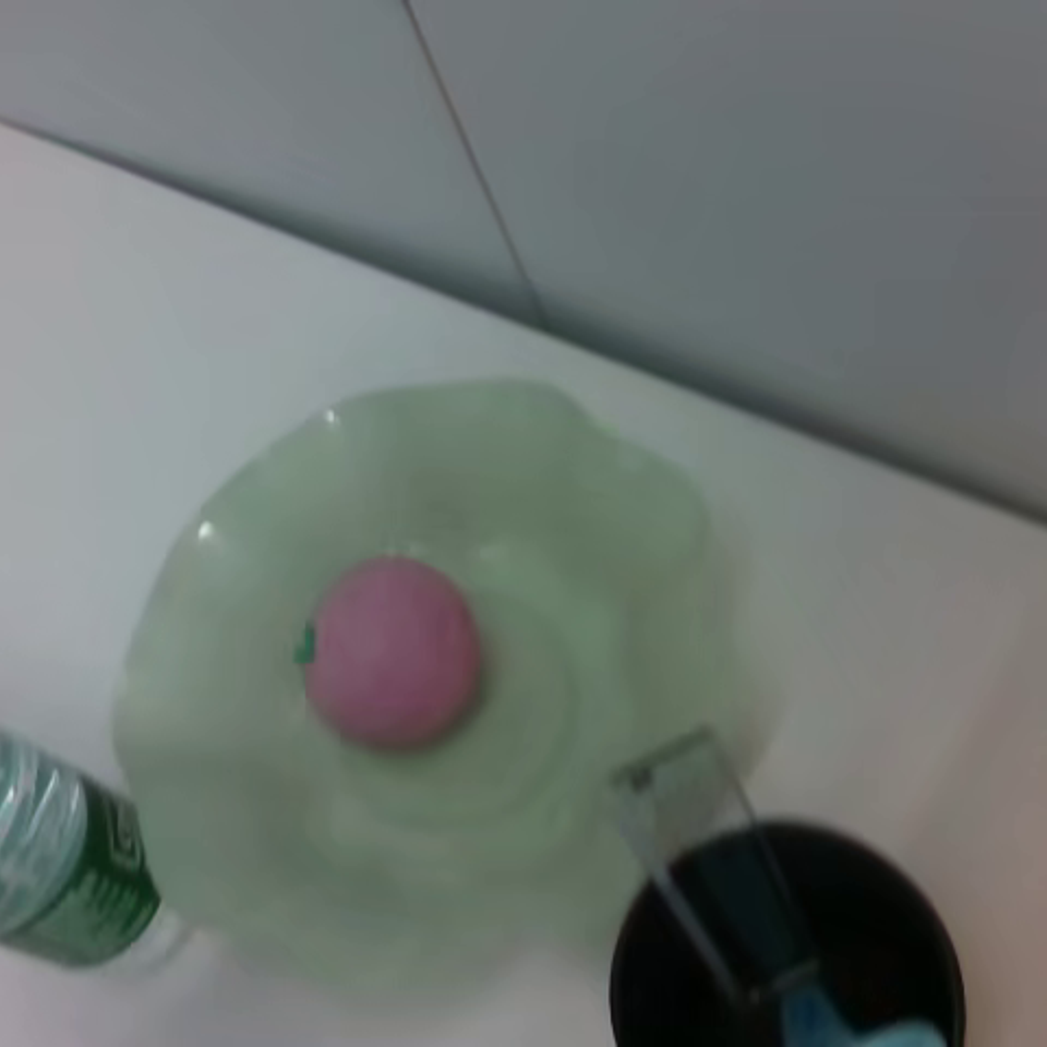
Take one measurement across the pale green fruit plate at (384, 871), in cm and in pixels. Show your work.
True size ≈ 22.2 cm
Opposite edges: (282, 964), (560, 394)
Size in the image = √((560 − 282)² + (964 − 394)²) = 634 px
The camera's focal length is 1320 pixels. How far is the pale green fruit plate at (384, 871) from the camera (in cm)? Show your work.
Depth = focal length × true size ÷ size in the image = 1320 × 22.2 ÷ 634 = 46.2 cm
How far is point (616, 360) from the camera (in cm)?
56.7
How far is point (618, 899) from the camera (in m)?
0.440
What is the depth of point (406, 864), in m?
0.465
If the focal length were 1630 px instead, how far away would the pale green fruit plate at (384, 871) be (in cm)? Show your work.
Depth = focal length × true size ÷ size in the image = 1630 × 22.2 ÷ 634 = 57.1 cm
